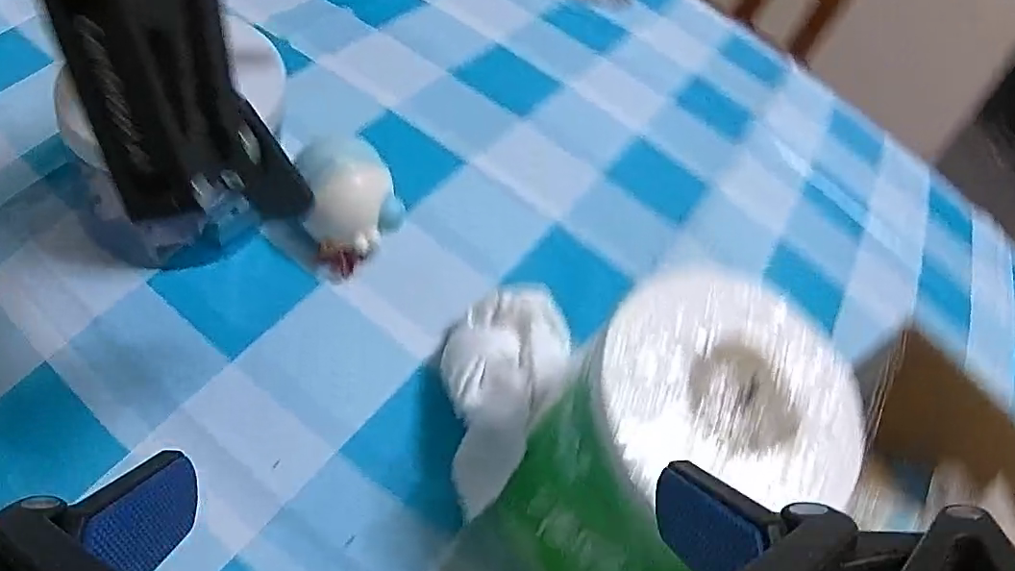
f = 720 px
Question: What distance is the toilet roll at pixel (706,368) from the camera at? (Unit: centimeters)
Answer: 20.2 centimeters

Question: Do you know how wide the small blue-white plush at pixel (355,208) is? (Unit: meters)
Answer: 0.043 meters

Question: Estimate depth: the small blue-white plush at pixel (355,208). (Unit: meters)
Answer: 0.293 meters

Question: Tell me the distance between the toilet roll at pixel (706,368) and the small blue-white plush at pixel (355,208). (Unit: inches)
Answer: 6.2 inches

